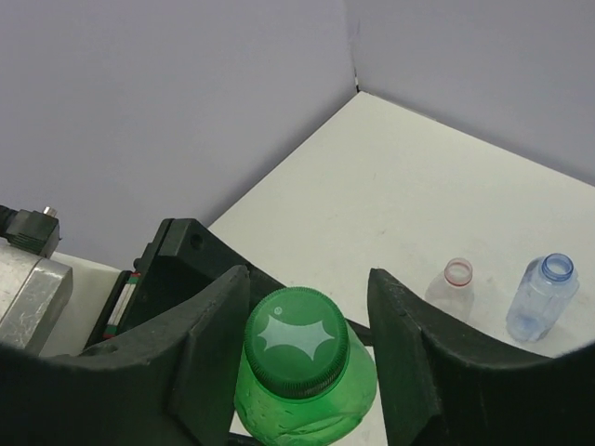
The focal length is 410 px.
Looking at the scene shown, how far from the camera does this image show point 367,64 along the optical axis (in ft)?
2.84

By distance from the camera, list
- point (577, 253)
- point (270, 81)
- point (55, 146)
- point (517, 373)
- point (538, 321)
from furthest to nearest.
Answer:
1. point (270, 81)
2. point (577, 253)
3. point (55, 146)
4. point (538, 321)
5. point (517, 373)

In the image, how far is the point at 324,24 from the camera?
30.61 inches

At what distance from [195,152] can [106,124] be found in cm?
16.2

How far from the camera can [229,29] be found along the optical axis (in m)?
0.65

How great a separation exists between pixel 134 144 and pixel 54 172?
0.12 metres

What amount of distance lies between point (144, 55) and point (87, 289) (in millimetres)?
504

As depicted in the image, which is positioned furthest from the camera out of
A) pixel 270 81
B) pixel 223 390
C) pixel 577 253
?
pixel 270 81

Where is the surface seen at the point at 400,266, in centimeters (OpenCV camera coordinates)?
(17.2, 7.2, 66.7)

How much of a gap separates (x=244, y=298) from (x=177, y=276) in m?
0.07

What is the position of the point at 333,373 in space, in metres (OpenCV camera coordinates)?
(0.010, 0.044, 0.117)

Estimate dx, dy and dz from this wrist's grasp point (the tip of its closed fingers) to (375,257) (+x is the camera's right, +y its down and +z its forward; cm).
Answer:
(13.0, 4.2, 53.8)

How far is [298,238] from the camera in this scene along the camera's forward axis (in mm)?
749

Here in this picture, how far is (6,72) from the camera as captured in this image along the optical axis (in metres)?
0.48

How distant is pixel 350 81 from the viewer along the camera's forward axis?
0.91m

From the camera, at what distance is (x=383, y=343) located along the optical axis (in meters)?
0.11

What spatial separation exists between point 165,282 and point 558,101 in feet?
2.19

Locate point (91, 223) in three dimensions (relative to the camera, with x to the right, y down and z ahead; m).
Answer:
(-0.324, 0.001, 0.647)

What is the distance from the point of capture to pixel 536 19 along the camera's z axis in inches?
21.60

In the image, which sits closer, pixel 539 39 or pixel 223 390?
pixel 223 390

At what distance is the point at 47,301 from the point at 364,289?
566 mm

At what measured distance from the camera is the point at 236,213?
817 millimetres

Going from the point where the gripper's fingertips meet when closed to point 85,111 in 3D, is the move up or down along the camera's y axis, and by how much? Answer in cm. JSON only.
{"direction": "up", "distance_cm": 17.1}

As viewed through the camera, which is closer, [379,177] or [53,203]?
[53,203]

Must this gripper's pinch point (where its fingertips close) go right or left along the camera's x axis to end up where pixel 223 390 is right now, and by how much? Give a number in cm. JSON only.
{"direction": "left", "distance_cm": 2.2}

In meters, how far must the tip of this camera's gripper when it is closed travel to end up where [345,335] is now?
0.04

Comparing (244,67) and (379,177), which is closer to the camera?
(244,67)
